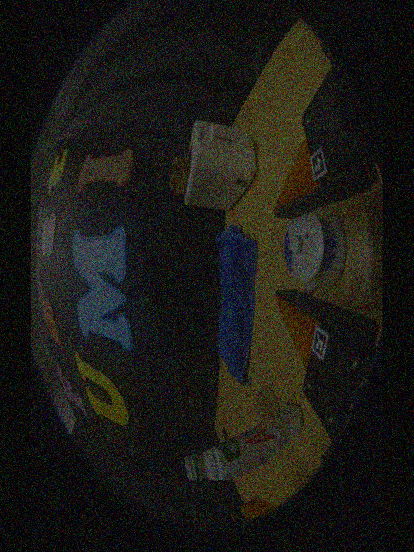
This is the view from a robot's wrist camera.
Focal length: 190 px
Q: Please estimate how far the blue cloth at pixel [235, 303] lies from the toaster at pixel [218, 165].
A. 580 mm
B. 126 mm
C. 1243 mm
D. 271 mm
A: D
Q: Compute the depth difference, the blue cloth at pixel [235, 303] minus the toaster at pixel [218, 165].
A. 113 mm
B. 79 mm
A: B
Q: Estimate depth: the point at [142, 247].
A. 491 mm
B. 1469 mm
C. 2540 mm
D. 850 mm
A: A
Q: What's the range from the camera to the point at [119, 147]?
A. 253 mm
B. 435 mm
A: B
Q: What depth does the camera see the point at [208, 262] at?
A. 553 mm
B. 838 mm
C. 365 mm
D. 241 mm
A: A
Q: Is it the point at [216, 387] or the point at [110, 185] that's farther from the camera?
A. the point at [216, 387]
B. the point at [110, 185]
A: A
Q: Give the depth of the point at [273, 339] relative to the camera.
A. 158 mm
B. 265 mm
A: B
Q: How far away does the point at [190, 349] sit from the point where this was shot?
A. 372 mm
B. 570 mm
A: B
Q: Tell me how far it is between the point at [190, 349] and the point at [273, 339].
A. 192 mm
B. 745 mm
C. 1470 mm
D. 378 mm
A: D
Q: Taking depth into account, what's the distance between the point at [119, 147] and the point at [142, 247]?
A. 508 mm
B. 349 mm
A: B
